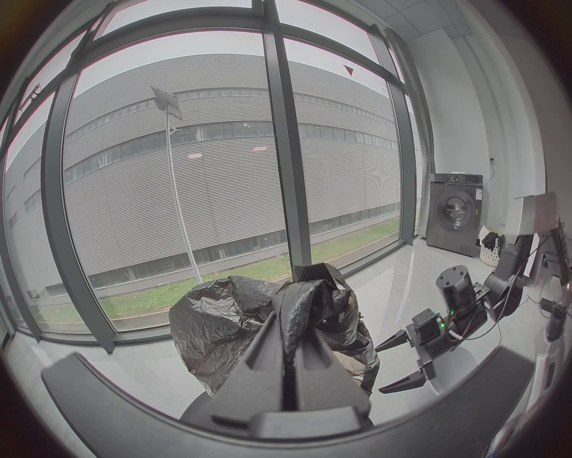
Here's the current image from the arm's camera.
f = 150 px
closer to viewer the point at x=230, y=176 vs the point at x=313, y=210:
point at x=230, y=176
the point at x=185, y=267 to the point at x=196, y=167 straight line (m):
0.52
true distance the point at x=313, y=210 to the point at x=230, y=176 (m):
0.54
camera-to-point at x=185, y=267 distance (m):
0.72
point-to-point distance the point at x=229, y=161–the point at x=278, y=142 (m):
0.29
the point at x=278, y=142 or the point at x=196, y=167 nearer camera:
point at x=196, y=167
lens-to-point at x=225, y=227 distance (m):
0.78
